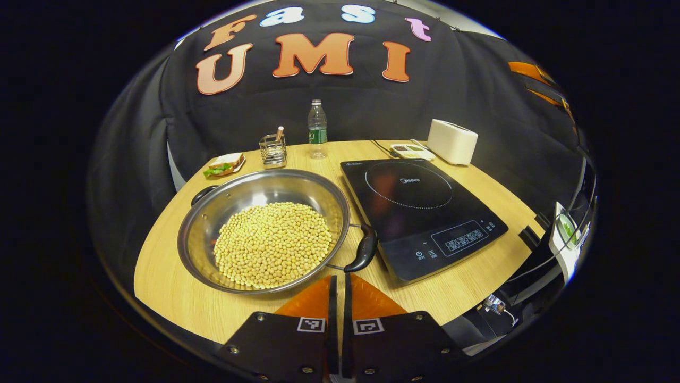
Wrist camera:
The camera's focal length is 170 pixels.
> How distant is pixel (269, 167) from pixel (368, 151)? Use centimeters.
From pixel (368, 151) to pixel (269, 167) it is 36.7 centimetres.
> Tell me the distance from the camera to pixel (366, 190). Use centimeters.
The camera sees pixel (366, 190) at a depth of 31.5 centimetres.
> What depth does the camera see pixel (368, 151) at? Use centimeters.
The z-distance from the camera to pixel (368, 151) is 62.4 centimetres.
> Pixel (440, 143) to pixel (318, 195), how far? Use centimeters.
The vector from pixel (440, 143) to pixel (318, 195) has a length of 54.6 centimetres.
> the depth at pixel (349, 116)? Use centimeters.
Pixel (349, 116) appears at a camera distance of 75.3 centimetres.
> Pixel (440, 143) is how far from the camera? Use centimeters.
By my estimate, pixel (440, 143) is 54.7 centimetres from the camera.
